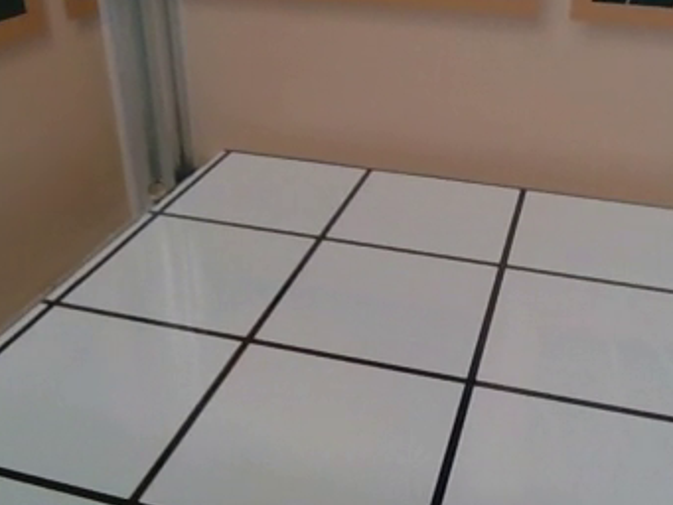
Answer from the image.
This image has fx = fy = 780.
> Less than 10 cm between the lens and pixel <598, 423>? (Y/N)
N
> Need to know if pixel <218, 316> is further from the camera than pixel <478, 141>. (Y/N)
N
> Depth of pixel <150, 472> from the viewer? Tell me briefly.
27.8 cm from the camera.
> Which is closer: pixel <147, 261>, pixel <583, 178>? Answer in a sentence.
Pixel <147, 261> is nearer.
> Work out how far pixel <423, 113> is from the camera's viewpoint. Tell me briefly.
Roughly 49.7 cm.
